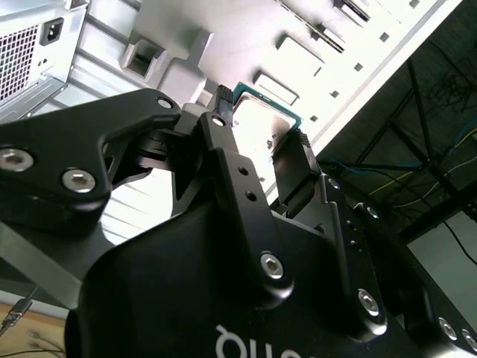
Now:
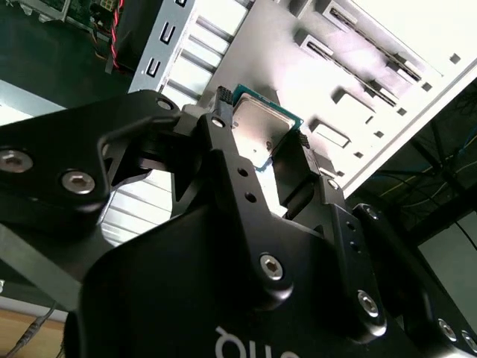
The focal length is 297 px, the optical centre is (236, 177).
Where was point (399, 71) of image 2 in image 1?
[343, 8]
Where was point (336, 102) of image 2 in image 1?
[278, 49]
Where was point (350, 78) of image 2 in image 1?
[293, 21]
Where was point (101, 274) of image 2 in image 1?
on the gripper
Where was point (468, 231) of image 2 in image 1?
[456, 231]
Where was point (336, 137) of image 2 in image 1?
[282, 93]
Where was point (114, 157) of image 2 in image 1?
on the gripper
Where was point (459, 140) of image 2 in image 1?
[451, 138]
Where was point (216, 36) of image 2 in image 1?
out of view
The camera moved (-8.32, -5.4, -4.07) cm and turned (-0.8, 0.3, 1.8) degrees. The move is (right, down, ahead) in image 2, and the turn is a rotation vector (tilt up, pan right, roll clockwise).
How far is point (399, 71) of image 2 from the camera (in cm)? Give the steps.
Same point in image 1: (343, 8)
Lens distortion: small
Without the rotation = (343, 8) rotated by (0.8, -0.3, -1.8) degrees = (337, -1)
Shift in y = -1 - 71 = -72 px
Pixels from centre = -1 - 177 = -178 px
Depth = (focal length · move down - pixels from centre · move ahead) / shift = (297 · (-5.4) - (-178) · (-4.07)) / (-72) = (-1603.8 - 724.46) / (-72) = -2328.26 / (-72) = 32.3 cm
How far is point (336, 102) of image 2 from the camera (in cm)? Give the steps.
Same point in image 1: (278, 49)
Lens distortion: small
Without the rotation = (278, 49) rotated by (0.8, -0.3, -1.8) degrees = (273, 43)
Shift in x = 273 - 336 = -63 px
Pixels from centre = 273 - 236 = 37 px
Depth = (focal length · move right - pixels from centre · move ahead) / shift = (297 · (-8.32) - 37 · (-4.07)) / (-63) = (-2471.04 - (-150.59)) / (-63) = -2320.45 / (-63) = 36.8 cm
